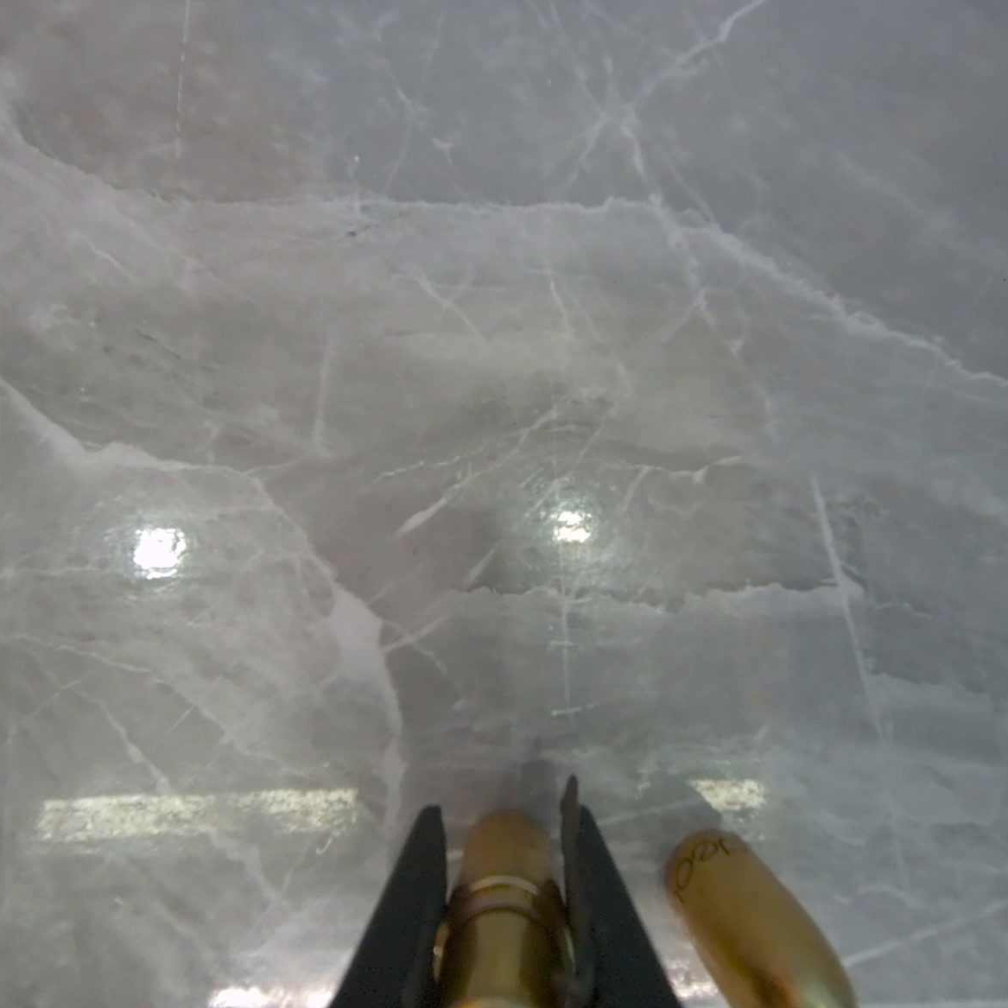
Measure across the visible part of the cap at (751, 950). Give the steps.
True size ≈ 1.9 cm
Edge pixels: (711, 976), (809, 915)
Size in pixels = √((809 - 711)² + (976 - 915)²) = 115 px
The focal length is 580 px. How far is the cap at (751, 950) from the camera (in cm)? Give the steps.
Distance = focal length × true size / size in pixels = 580 × 1.9 / 115 = 9.6 cm
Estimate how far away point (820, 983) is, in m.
0.08
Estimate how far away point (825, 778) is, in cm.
11.8
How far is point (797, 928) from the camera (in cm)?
9.1
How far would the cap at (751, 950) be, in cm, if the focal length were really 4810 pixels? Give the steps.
Distance = focal length × true size / size in pixels = 4810 × 1.9 / 115 = 79.5 cm
